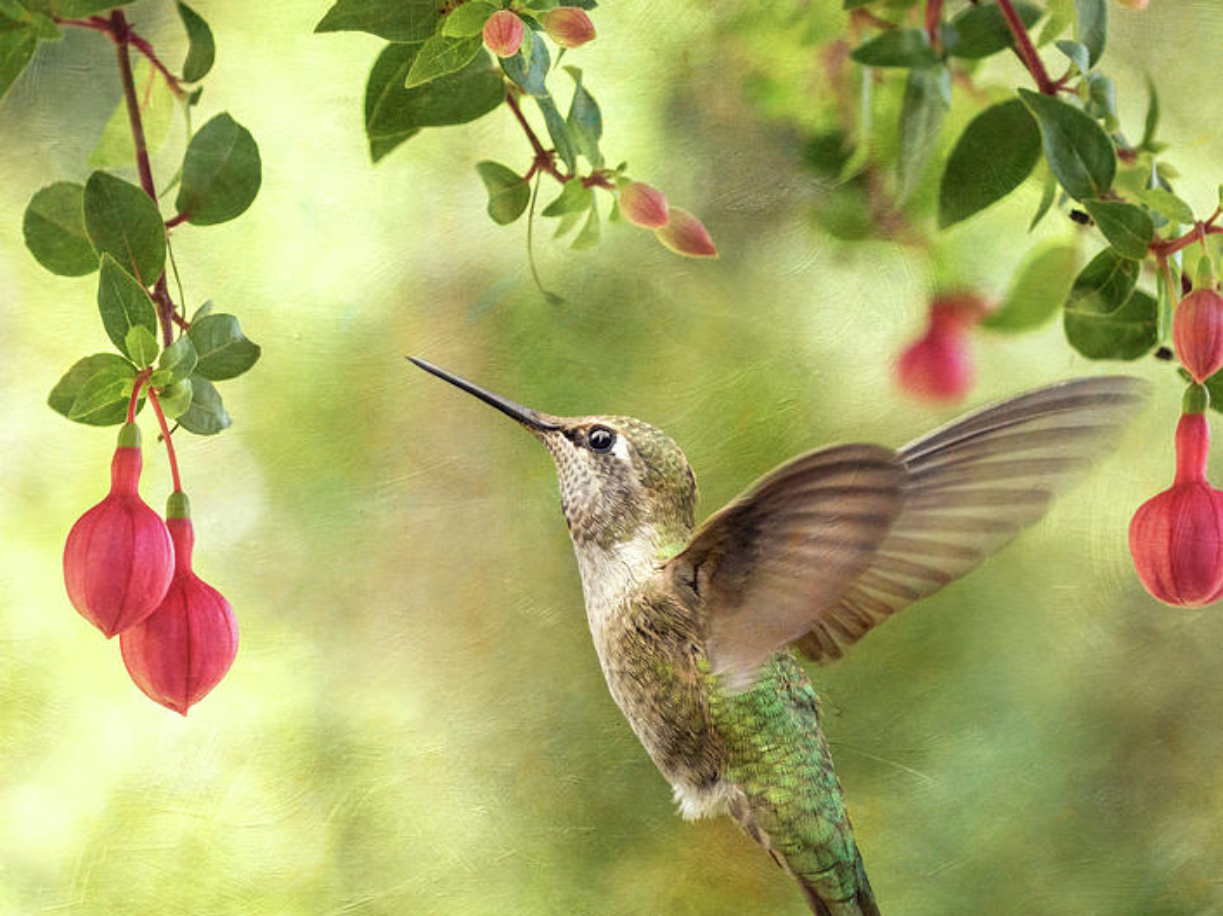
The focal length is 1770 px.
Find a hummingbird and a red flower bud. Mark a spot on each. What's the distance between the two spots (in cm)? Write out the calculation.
Hummingbird: at (789, 596), depth ≈ 20.5 cm
Red flower bud: at (182, 631), depth ≈ 20.6 cm
Gap across the image ≈ 7.1 cm
Depth gap = 20.6 - 20.5 = 0.1 cm
Distance = √(gap across the image² + depth gap²) = √(7.1² + 0.1²) = 7.1 cm
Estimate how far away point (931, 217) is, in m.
0.238
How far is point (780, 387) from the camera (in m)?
0.236
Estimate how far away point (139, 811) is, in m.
0.228
